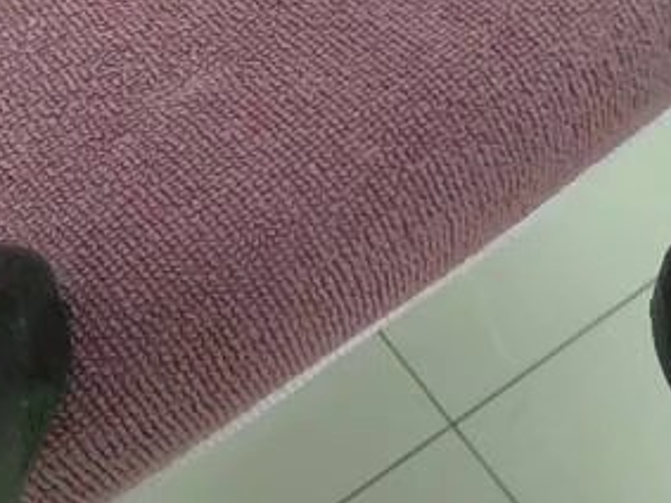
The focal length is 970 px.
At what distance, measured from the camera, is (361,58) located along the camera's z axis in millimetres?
123

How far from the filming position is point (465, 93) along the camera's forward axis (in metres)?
0.123

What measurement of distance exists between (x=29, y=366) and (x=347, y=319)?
39 millimetres

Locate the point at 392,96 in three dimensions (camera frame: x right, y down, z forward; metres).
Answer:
(0.007, -0.020, 0.122)

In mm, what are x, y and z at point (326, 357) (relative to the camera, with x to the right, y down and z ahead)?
(-1, 12, 115)

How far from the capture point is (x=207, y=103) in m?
0.119

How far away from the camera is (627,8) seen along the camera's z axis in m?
0.131

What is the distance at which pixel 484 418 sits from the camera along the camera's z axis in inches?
33.16

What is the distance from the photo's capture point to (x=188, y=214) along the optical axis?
113 mm

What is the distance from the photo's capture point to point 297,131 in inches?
4.68

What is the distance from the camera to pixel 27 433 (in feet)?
0.294

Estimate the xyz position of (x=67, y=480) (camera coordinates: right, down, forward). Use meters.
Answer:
(-0.028, 0.024, 0.101)

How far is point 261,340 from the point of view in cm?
11.0

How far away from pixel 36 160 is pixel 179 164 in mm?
17
